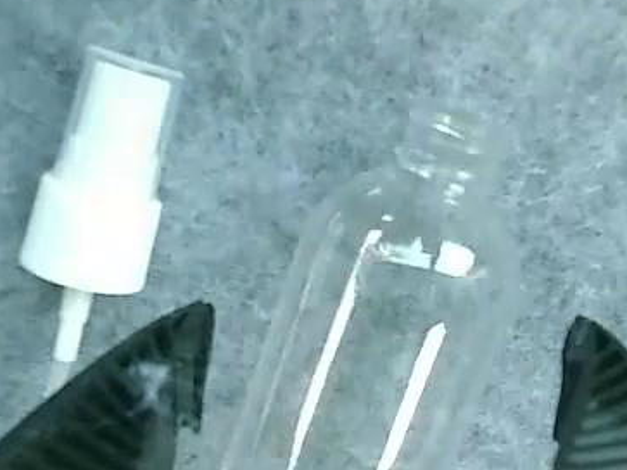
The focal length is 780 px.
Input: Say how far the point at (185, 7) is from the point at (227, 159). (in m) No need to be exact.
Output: about 0.03 meters
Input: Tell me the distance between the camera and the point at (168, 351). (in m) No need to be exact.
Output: about 0.11 meters
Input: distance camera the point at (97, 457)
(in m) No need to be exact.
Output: about 0.09 meters
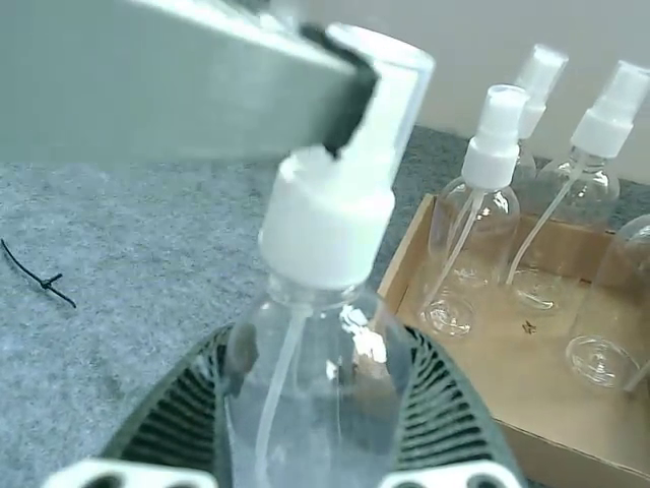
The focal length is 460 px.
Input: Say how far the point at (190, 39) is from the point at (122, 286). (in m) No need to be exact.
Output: about 0.28 meters
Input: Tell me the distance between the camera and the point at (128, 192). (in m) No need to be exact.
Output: about 0.40 meters
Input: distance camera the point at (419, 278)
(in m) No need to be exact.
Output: about 0.31 meters
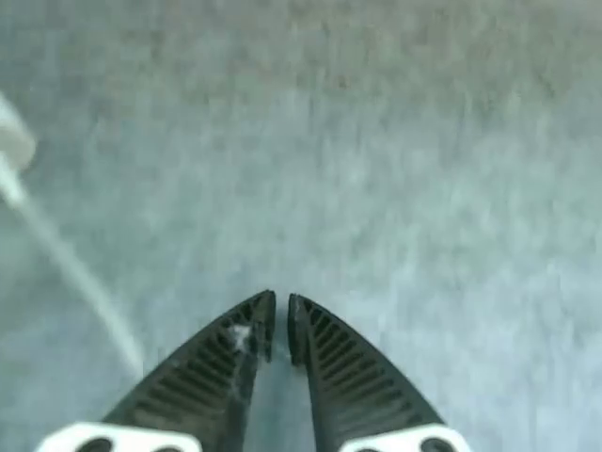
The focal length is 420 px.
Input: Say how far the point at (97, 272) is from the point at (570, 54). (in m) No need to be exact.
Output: about 0.19 meters
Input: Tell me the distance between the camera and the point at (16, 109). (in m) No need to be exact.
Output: about 0.14 meters
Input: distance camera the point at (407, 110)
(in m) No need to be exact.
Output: about 0.15 meters
